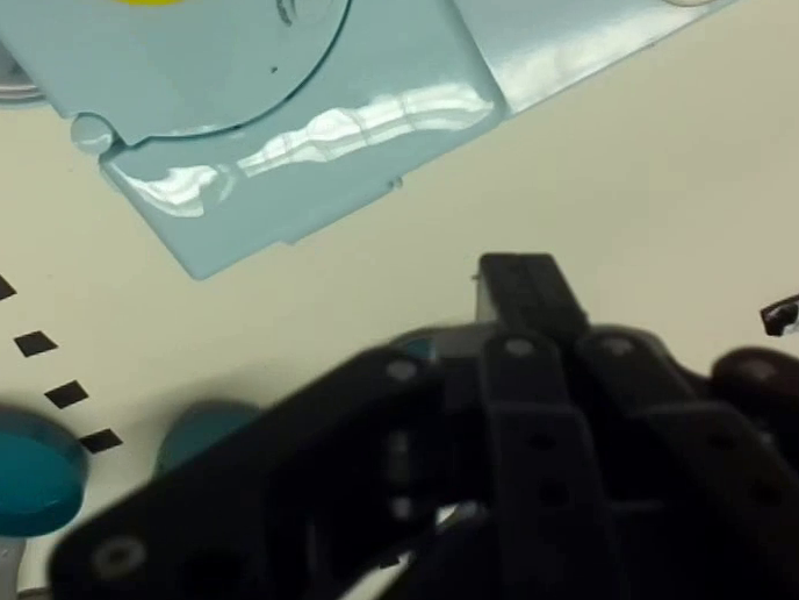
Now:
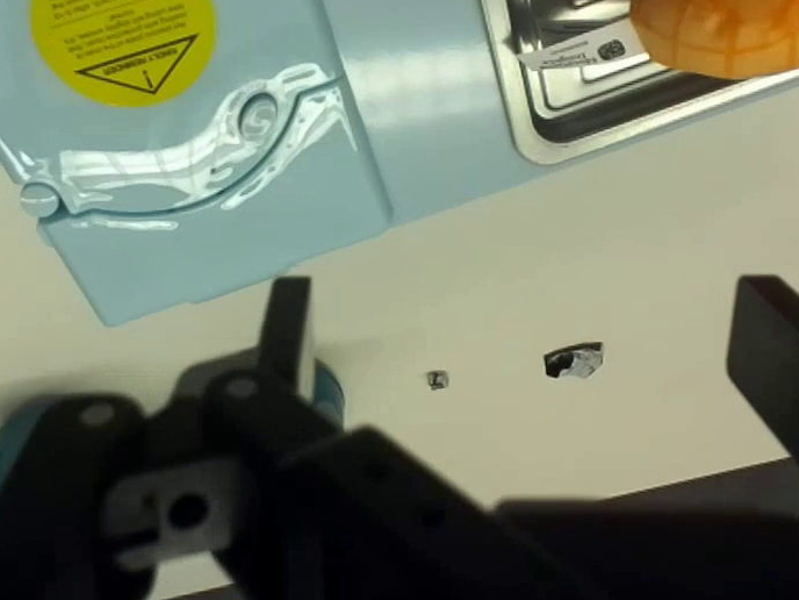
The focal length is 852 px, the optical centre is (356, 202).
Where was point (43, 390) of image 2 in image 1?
[202, 396]
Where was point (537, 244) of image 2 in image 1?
[725, 171]
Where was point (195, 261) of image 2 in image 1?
[278, 188]
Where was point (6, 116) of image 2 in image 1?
[37, 39]
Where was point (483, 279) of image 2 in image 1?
[665, 222]
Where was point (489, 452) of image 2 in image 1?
hidden
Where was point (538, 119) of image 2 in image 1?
out of view
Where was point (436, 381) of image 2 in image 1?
hidden
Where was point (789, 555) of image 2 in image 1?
on the gripper
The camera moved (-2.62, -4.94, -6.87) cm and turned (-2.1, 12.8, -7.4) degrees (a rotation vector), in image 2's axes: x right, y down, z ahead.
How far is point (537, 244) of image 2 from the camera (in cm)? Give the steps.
In image 1: (725, 171)
Lens distortion: small
Without the rotation = (725, 171) rotated by (2.1, -12.8, 7.4) degrees = (519, 176)
Parallax in y = 176 - 244 = -68 px
Pixels from centre = 176 - 202 = -26 px
Depth = (focal length * move down - pixels from centre * move ahead) / parallax = (852 * (-4.94) - (-26) * (-6.87)) / (-68) = (-4208.88 - 178.62) / (-68) = -4387.5 / (-68) = 64.5 cm
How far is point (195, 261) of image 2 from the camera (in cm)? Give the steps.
In image 1: (278, 188)
Lens distortion: small
Without the rotation = (278, 188) rotated by (2.1, -12.8, 7.4) degrees = (84, 132)
Parallax in y = 132 - 261 = -129 px
Pixels from centre = 132 - 202 = -70 px
Depth = (focal length * move down - pixels from centre * move ahead) / parallax = (852 * (-4.94) - (-70) * (-6.87)) / (-129) = (-4208.88 - 480.9) / (-129) = -4689.78 / (-129) = 36.4 cm
